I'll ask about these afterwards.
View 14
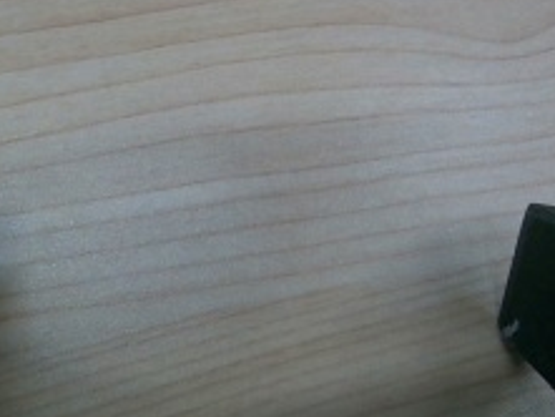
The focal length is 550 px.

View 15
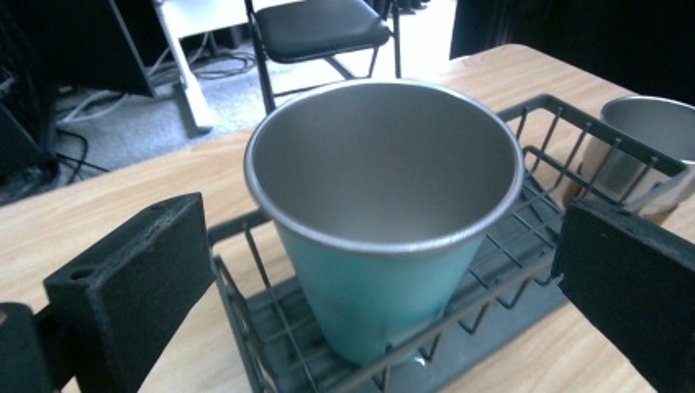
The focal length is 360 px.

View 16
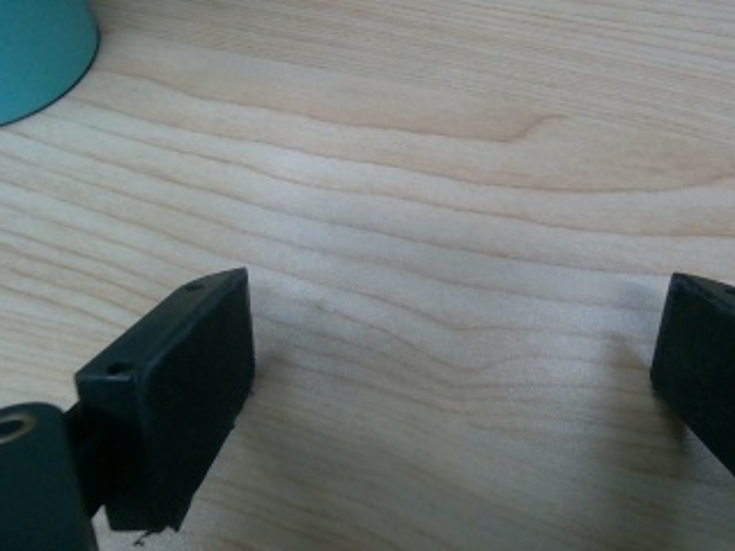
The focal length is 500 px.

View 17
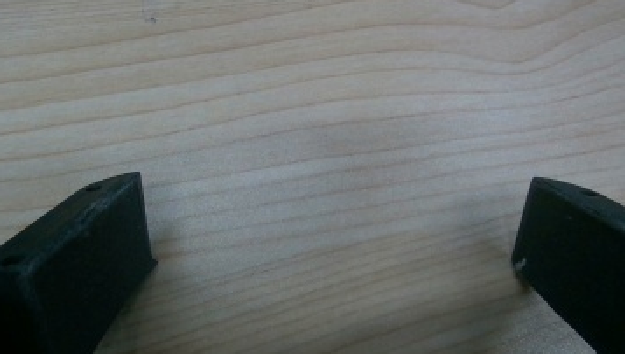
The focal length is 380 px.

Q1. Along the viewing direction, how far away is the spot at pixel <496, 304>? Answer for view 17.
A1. About 9.3 centimetres.

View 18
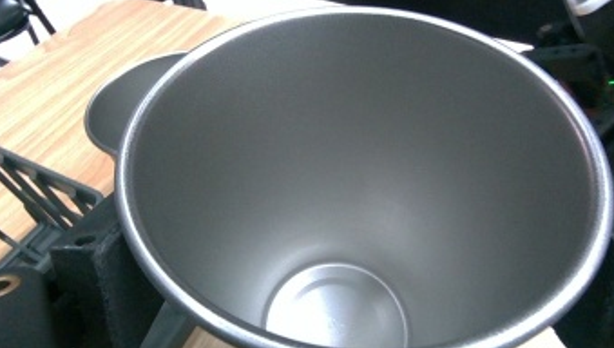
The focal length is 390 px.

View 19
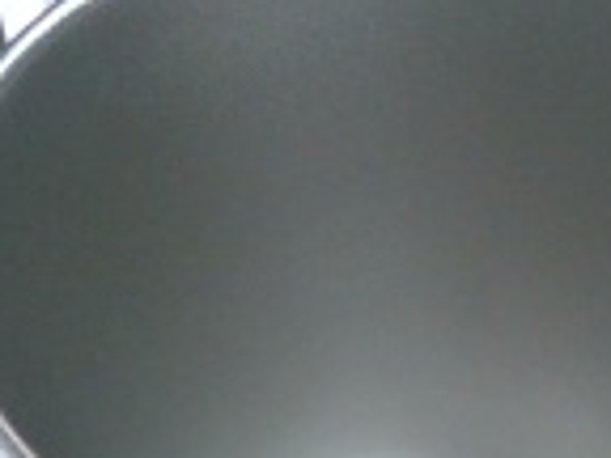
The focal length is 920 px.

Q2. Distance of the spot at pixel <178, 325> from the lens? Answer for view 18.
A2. 19.0 centimetres, roughly.

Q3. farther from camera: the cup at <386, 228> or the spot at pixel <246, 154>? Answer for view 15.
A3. Looks like the cup at <386, 228>.

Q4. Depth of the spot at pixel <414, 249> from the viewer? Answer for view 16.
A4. It's roughly 11.4 centimetres from the lens.

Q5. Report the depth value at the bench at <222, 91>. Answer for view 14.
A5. Around 11.5 centimetres.

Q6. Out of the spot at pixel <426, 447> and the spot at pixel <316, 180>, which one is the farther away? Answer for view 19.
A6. That's the spot at pixel <426, 447>.

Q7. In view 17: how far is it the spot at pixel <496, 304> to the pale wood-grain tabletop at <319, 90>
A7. Estimated: 7.5 centimetres.

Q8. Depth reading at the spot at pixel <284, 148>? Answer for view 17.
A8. About 10.8 centimetres from the camera.

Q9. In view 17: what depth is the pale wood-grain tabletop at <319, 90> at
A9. Somewhere near 11.8 centimetres.

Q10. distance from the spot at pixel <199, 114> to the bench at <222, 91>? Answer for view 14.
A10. Close to 0.8 centimetres.

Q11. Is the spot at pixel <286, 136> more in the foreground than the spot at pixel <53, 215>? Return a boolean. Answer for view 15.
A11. true

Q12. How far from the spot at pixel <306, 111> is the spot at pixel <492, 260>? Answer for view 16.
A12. They're about 6.6 centimetres apart.

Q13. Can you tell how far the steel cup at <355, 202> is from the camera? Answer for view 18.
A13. 12.8 centimetres or so.

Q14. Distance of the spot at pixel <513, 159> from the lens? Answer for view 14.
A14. The camera is 11.9 centimetres from the spot at pixel <513, 159>.

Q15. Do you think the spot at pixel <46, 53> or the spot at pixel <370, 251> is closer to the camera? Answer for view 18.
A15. It looks like the spot at pixel <370, 251> is nearer.

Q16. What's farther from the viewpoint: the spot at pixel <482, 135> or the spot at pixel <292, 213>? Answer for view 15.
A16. The spot at pixel <292, 213>.

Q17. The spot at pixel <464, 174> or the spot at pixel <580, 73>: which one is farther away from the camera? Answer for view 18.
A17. I'd go with the spot at pixel <580, 73>.

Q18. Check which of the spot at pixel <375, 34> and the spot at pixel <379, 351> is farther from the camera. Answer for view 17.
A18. It would be the spot at pixel <375, 34>.

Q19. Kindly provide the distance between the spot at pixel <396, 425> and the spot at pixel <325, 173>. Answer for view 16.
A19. Close to 6.5 centimetres.

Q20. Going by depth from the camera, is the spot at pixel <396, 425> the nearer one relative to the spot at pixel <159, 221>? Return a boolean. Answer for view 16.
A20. true

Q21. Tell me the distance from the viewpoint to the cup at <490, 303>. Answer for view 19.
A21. Its depth is about 12.6 centimetres.

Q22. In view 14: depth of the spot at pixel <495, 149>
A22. Close to 11.9 centimetres.

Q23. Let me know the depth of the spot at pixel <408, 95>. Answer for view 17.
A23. Depth: 11.8 centimetres.

